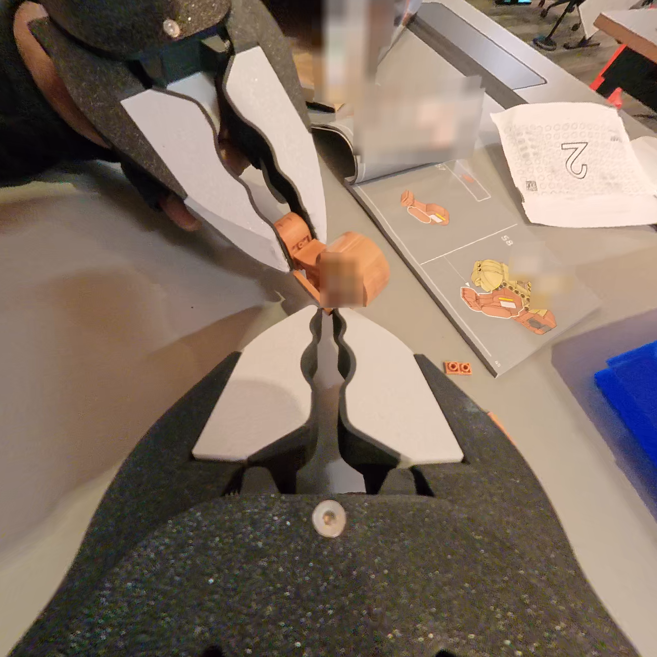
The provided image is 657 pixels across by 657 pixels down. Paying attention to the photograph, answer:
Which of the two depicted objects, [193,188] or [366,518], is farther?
[193,188]

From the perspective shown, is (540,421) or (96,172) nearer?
(540,421)

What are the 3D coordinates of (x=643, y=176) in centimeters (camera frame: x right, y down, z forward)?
(34.4, -16.6, 30.0)

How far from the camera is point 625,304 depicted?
22.8 cm

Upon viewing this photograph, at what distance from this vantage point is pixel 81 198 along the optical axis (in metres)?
0.20

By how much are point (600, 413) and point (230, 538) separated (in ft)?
0.78

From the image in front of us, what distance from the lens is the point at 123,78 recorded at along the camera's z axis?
11.1 centimetres

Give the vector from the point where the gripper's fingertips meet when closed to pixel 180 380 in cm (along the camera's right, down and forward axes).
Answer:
(-8.3, 3.9, 1.2)

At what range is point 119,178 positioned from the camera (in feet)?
0.69

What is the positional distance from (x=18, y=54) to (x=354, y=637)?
0.25m

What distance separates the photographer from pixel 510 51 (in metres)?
0.43

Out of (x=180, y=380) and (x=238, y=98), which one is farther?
(x=180, y=380)

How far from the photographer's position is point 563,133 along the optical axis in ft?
0.95

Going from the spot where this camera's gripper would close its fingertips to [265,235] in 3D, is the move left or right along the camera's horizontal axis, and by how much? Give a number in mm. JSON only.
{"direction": "left", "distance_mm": 30}

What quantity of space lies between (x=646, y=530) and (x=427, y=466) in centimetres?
19.8

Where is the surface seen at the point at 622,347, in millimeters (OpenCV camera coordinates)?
(222, 14, 208)

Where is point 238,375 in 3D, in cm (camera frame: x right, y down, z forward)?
(-2.8, 1.5, 8.5)

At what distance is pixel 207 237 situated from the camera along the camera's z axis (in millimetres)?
200

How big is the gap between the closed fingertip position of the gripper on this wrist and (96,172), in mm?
219

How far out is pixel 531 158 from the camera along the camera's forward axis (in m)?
0.28

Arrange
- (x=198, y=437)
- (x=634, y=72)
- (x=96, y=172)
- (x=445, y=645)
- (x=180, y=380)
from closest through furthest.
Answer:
(x=445, y=645) → (x=198, y=437) → (x=180, y=380) → (x=96, y=172) → (x=634, y=72)

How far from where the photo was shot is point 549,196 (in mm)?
269

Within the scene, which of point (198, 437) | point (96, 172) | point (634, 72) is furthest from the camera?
point (634, 72)

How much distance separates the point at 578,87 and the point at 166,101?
57.8 centimetres

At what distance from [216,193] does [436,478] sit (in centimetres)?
13.6

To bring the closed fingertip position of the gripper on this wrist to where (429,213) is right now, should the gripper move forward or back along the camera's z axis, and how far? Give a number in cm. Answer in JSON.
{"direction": "forward", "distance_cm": 9.4}
